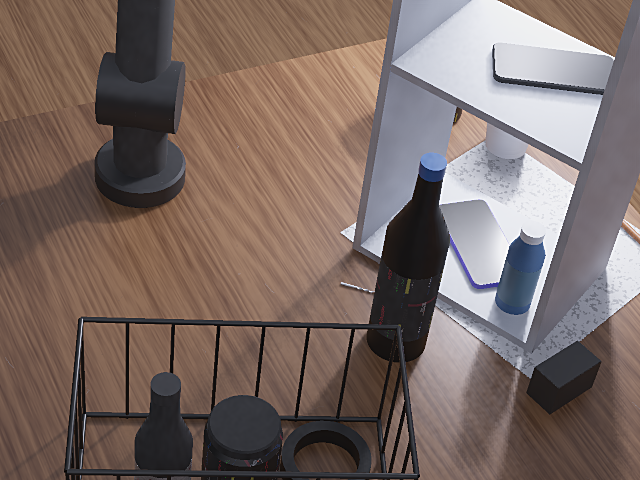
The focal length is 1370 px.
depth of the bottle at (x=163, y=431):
4.5 ft
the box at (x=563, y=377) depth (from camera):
5.4 ft
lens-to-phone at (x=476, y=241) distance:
6.0 ft
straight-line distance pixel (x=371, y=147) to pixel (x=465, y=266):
0.7 ft
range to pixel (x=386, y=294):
5.4 ft
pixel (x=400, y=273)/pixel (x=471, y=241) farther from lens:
pixel (x=471, y=241)
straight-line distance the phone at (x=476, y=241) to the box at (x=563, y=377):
0.9 ft
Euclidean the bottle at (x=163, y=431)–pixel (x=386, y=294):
1.2 ft
